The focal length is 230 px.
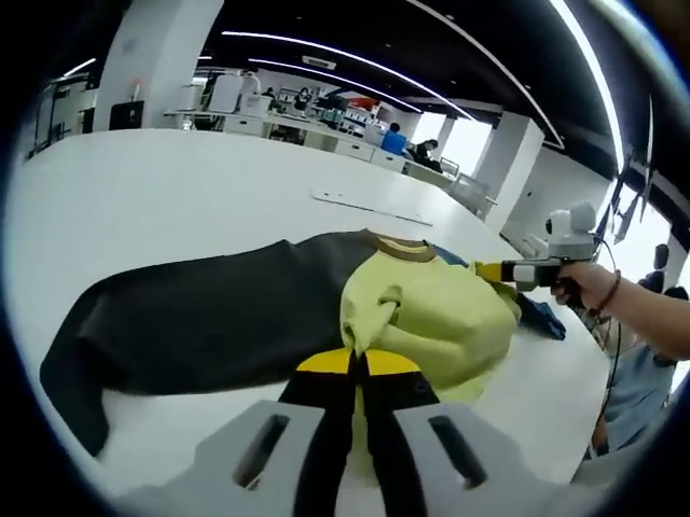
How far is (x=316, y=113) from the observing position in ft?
16.24

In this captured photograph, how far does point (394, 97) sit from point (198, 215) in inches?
300.89

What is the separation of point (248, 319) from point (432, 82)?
609.8 cm

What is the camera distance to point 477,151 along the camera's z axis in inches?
185.40

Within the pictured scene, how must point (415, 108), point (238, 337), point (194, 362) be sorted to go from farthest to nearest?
point (415, 108) > point (238, 337) > point (194, 362)

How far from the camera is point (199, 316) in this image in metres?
0.14

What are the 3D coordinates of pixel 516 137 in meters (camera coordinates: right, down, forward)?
(3.154, -2.251, 3.187)

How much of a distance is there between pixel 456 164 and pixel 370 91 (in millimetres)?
3922

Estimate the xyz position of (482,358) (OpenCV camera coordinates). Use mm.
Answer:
(115, 96, 167)

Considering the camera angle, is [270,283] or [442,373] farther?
[270,283]

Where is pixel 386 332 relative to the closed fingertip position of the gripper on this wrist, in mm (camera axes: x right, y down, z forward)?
(23, 2, 18)

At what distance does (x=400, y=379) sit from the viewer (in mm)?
81

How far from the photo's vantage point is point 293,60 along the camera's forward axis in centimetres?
456.3

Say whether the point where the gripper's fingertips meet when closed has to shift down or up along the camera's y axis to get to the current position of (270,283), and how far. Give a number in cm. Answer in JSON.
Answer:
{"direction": "up", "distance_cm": 2.3}

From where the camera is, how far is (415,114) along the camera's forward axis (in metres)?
6.27

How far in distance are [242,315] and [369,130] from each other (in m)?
3.04

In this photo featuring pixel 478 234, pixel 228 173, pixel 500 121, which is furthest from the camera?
pixel 500 121

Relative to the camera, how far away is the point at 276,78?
4984 mm

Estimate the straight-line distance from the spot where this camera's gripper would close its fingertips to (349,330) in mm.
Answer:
12

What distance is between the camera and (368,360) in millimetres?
100

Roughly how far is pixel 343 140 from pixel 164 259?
2232mm

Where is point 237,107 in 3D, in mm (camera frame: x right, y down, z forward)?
(-1154, -1426, 1677)

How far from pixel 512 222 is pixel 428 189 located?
15.703ft

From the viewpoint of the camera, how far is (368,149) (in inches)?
86.78

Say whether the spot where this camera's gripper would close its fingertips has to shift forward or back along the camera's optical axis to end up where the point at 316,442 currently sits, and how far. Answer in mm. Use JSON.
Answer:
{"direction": "back", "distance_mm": 78}

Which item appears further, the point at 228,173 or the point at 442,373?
the point at 228,173

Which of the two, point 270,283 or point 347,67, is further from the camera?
point 347,67
